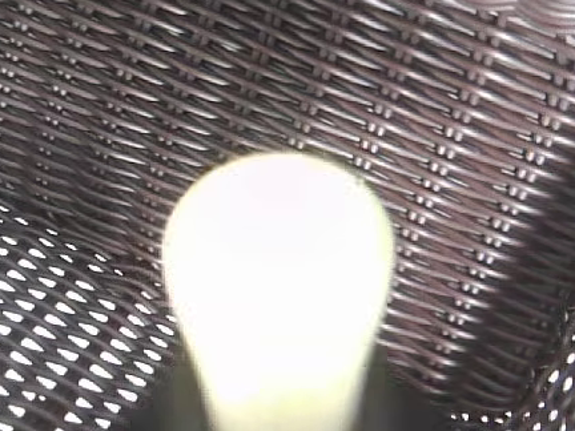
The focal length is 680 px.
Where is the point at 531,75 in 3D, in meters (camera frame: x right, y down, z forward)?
(0.070, -0.041, 0.199)

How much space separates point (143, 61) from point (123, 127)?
0.023 metres

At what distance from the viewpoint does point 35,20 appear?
0.727 ft

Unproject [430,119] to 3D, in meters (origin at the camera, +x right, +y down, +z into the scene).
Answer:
(0.043, -0.029, 0.207)

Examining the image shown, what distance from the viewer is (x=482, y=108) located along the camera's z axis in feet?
0.670

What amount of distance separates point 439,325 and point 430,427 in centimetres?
14.3

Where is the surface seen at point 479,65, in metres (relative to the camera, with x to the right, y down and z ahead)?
(0.056, -0.044, 0.201)

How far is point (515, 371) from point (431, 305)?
3.3 cm

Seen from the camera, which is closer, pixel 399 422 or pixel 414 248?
pixel 399 422

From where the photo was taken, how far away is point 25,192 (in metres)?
0.237

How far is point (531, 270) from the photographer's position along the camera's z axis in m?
0.214

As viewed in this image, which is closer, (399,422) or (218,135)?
(399,422)

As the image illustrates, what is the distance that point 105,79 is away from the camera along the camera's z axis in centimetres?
22.3

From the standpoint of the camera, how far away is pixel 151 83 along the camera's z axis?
0.221 m

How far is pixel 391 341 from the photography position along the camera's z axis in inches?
8.82

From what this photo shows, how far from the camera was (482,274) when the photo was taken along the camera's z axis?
0.215 meters

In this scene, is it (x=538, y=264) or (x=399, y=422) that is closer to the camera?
(x=399, y=422)

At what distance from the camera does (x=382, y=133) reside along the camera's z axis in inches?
8.26

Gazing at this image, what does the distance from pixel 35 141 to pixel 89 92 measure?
2.7cm

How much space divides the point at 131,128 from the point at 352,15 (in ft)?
0.267

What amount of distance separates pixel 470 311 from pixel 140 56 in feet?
0.438
